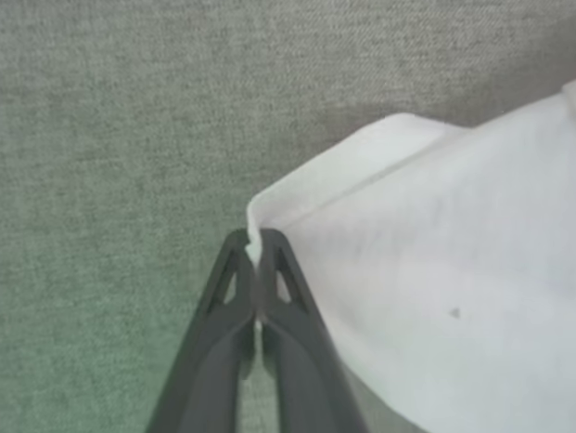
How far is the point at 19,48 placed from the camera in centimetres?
11.2

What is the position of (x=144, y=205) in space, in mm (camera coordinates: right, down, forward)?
(-38, -3, 119)

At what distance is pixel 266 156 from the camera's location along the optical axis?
0.120 m

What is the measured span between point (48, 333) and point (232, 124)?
0.243 feet

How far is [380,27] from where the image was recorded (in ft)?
0.392

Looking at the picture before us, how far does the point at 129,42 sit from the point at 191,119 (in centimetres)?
2.6

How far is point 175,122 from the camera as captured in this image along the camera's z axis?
11.8cm

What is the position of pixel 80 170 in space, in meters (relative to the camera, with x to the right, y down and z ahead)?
(-0.055, -0.012, 0.117)

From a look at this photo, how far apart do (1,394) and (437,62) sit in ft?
0.484

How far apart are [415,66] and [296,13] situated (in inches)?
1.38

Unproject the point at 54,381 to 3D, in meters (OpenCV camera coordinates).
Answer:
(-0.063, 0.044, 0.123)

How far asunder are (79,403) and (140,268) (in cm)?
4.0

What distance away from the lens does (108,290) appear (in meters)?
0.121

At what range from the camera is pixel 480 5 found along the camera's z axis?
121 millimetres

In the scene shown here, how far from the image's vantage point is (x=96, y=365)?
12.3cm

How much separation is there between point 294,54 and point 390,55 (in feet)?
0.086

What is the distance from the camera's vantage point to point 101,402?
0.408 ft

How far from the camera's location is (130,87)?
4.55 inches
